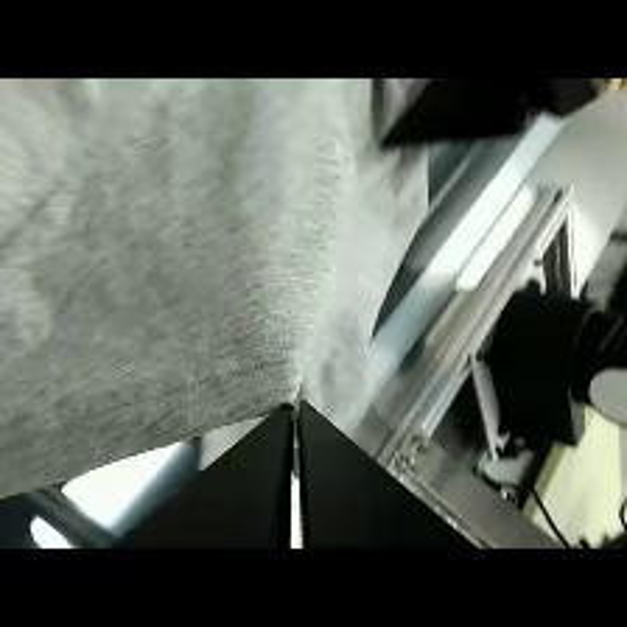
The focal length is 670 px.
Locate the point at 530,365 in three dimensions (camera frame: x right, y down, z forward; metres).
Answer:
(0.209, 0.036, 0.590)

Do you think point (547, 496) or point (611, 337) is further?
point (547, 496)

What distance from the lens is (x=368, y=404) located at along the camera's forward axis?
1.668 ft

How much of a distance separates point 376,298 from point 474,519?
0.553 feet

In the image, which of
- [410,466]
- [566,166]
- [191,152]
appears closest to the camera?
[191,152]

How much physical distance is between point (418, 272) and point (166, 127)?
0.274 meters

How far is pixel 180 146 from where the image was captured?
317 millimetres

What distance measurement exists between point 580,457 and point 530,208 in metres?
0.360

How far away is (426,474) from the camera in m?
0.505

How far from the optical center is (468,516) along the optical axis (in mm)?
470

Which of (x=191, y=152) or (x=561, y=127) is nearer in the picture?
(x=191, y=152)

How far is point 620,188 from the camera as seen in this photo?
0.883 meters

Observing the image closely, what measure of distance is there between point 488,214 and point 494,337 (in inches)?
4.37

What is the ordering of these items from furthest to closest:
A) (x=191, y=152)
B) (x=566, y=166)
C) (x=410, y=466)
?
(x=566, y=166), (x=410, y=466), (x=191, y=152)

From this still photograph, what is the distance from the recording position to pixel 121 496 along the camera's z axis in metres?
0.341

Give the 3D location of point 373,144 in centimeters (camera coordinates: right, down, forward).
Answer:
(5.4, -11.9, 44.3)

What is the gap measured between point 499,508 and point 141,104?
0.360 m

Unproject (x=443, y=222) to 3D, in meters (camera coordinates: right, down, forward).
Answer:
(0.124, -0.083, 0.550)

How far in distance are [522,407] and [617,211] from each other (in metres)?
0.418

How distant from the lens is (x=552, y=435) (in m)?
0.623

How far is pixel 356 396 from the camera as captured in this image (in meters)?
0.492

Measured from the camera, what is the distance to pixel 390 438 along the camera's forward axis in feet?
1.772
